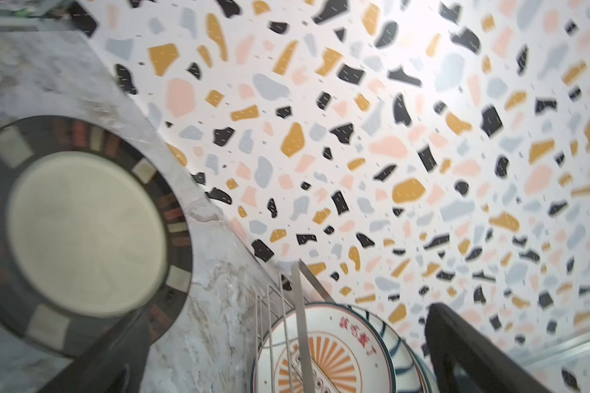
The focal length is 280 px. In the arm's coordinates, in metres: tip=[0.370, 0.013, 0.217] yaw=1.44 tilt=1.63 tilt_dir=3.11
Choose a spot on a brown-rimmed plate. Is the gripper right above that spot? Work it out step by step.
Brown-rimmed plate: at (84, 235)
Spot straight below the gripper: below the image
Gap right in the image ≈ -0.044 m
Gap up in the image ≈ 0.163 m
Image right, in the arm's axes = (cos(yaw), sin(yaw)) = (cos(1.44), sin(1.44)) = (0.130, 0.991)
Image up, in the arm's axes = (-sin(yaw), cos(yaw)) = (-0.991, 0.130)
Move = gap right * image right + gap up * image up = -0.044 * (0.130, 0.991) + 0.163 * (-0.991, 0.130) = (-0.167, -0.022) m
Target = tip + move = (0.370, 0.013) + (-0.167, -0.022) = (0.203, -0.009) m
Distance to move = sqrt((-0.167)^2 + (-0.022)^2) = 0.168 m
Lined up (within 0.02 m)? 0.168 >= 0.02, so no
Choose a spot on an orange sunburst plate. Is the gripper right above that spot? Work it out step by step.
Orange sunburst plate: at (360, 335)
Spot straight below the gripper: below the image
Gap right in the image ≈ 0.279 m
Gap up in the image ≈ 0.222 m
Image right, in the arm's axes = (cos(yaw), sin(yaw)) = (cos(1.44), sin(1.44)) = (0.130, 0.991)
Image up, in the arm's axes = (-sin(yaw), cos(yaw)) = (-0.991, 0.130)
Move = gap right * image right + gap up * image up = 0.279 * (0.130, 0.991) + 0.222 * (-0.991, 0.130) = (-0.184, 0.305) m
Target = tip + move = (0.370, 0.013) + (-0.184, 0.305) = (0.186, 0.318) m
Distance to move = sqrt((-0.184)^2 + 0.305^2) = 0.356 m
Lined up (within 0.02 m)? 0.356 >= 0.02, so no
